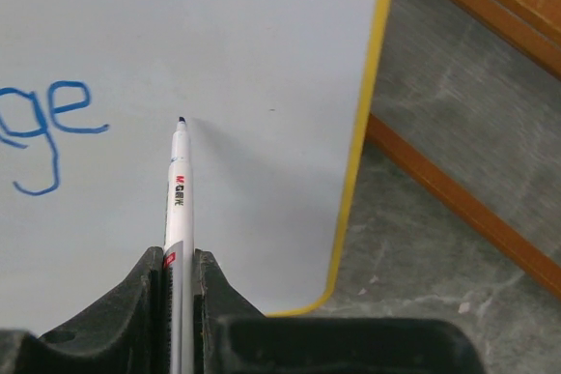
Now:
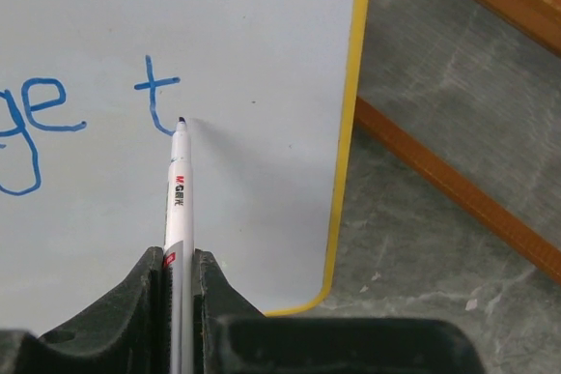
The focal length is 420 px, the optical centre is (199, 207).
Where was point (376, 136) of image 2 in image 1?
[376, 143]
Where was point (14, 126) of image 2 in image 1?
[37, 127]
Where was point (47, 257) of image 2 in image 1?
[60, 257]
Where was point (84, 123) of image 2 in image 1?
[107, 125]
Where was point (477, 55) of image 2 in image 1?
[472, 68]
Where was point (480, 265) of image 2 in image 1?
[472, 269]
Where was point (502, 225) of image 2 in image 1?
[494, 232]
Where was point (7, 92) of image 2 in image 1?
[32, 94]
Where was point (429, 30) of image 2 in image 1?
[426, 42]
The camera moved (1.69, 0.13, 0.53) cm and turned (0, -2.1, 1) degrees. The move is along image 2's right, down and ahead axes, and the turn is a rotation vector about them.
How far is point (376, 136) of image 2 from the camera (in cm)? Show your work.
In image 1: (376, 143)
Lens distortion: small
With the camera's turn undone = (376, 143) rotated by (0, 2.1, -1) degrees = (393, 139)
Parallax in x = 393 - 376 = 17 px
Pixels from centre = 393 - 199 = 194 px
Depth = (focal length · move right - pixels from centre · move ahead) / parallax = (420 · 1.69 - 194 · 0.53) / 17 = (709.8 - 102.82) / 17 = 606.98 / 17 = 35.7 cm
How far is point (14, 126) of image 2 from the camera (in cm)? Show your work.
In image 1: (37, 127)
Lens distortion: small
With the camera's turn undone = (37, 127) rotated by (0, 2.1, -1) degrees = (53, 131)
Parallax in x = 53 - 14 = 39 px
Pixels from centre = 53 - 199 = -146 px
Depth = (focal length · move right - pixels from centre · move ahead) / parallax = (420 · 1.69 - (-146) · 0.53) / 39 = (709.8 - (-77.38)) / 39 = 787.18 / 39 = 20.2 cm
